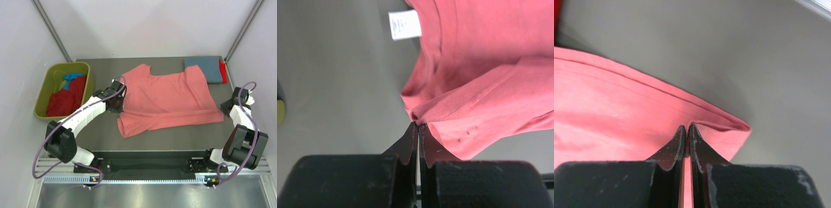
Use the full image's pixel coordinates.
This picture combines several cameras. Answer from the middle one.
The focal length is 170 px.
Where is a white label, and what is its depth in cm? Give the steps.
Pixel: (404, 24)
Opposite edges: (389, 27), (419, 22)
Apparent span = sqrt((419 - 389)^2 + (27 - 22)^2) = 30 px
True span ≈ 3.3 cm
Distance from the camera = focal length * true span / apparent span = 170 * 3.3 / 30 = 18.7 cm
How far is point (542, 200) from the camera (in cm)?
2.9
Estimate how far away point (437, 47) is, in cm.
20.1
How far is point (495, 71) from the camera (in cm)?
18.8
